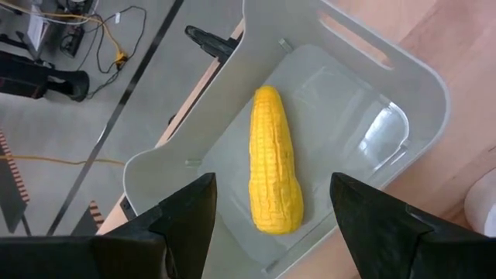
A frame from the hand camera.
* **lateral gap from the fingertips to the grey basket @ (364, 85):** Right 0.08 m.
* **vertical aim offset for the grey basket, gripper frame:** Up 0.03 m.
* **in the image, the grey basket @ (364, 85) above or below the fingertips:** Above.
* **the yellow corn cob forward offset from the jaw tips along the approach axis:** 0.08 m.
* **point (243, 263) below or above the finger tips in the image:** Below.
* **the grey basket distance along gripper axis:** 0.10 m.
